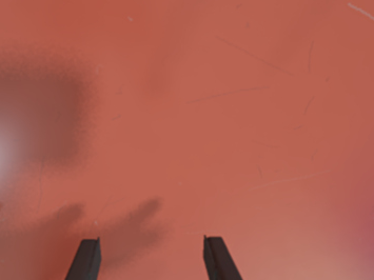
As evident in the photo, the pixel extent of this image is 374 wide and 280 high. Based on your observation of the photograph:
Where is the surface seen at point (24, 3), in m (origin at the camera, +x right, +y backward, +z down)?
(-0.052, -0.078, -0.043)

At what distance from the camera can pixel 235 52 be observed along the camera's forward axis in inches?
4.39

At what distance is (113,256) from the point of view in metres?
0.188

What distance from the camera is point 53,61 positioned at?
9.2 centimetres

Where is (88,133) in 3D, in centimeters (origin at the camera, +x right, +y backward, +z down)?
(-4.6, -11.5, -0.3)

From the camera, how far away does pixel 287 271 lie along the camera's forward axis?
0.940ft

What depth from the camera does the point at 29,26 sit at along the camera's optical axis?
0.082 metres

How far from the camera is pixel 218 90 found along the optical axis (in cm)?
12.1

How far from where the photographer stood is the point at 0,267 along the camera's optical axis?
0.163 meters

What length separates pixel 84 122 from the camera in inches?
4.39

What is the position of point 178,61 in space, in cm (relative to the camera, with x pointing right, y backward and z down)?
(-0.4, -10.7, -3.1)

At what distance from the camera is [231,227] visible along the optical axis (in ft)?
0.665
